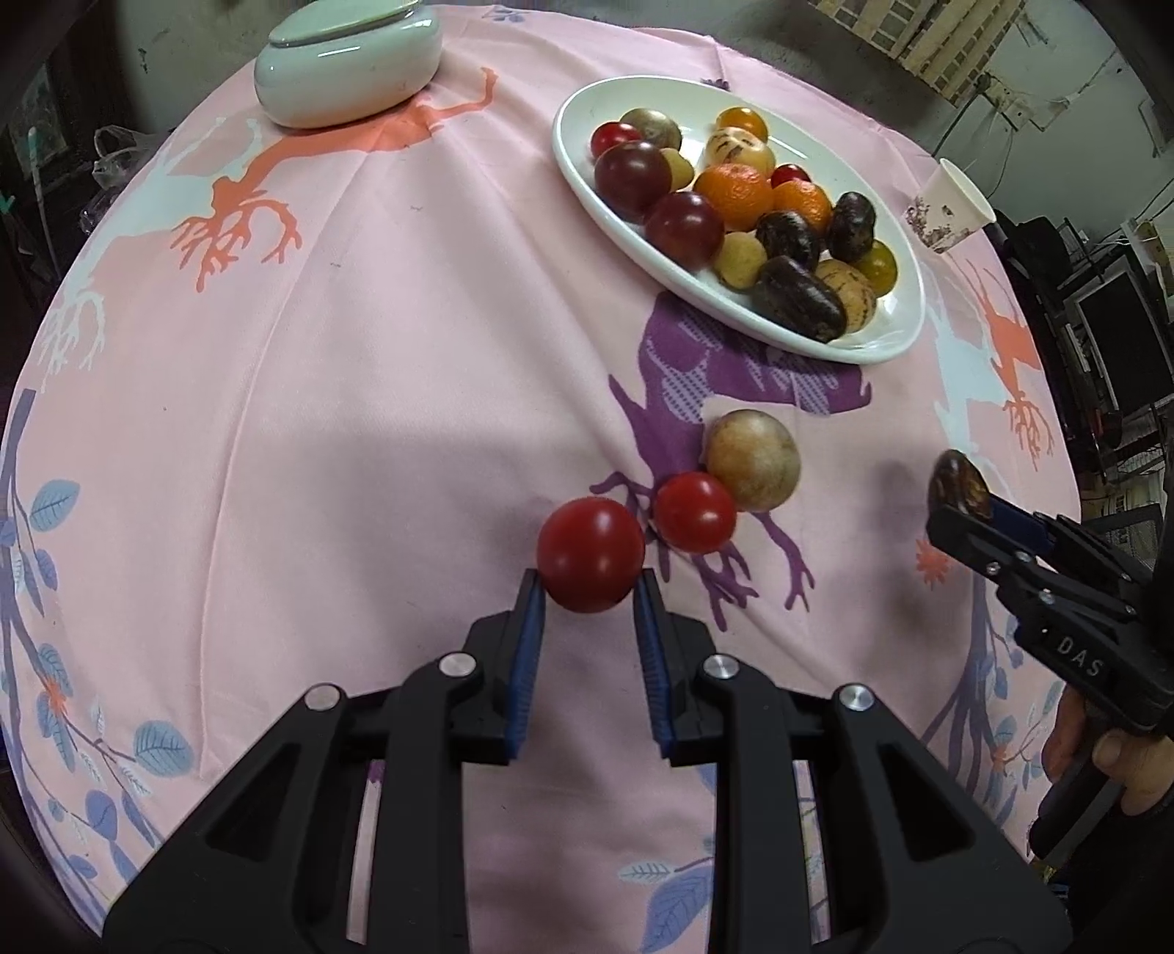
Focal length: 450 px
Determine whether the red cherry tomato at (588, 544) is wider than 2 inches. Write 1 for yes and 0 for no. 0
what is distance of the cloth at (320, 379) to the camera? ~6.2 inches.
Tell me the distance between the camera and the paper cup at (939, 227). ~10.4 inches.
